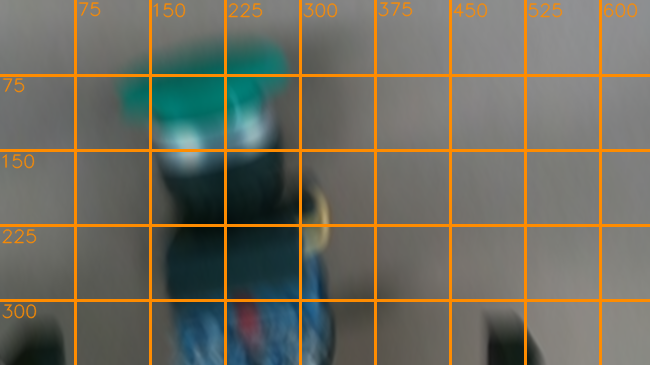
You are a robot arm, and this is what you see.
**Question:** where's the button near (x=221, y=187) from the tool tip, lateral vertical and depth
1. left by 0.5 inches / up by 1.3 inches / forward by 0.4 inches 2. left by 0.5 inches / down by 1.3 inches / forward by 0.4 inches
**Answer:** 1.

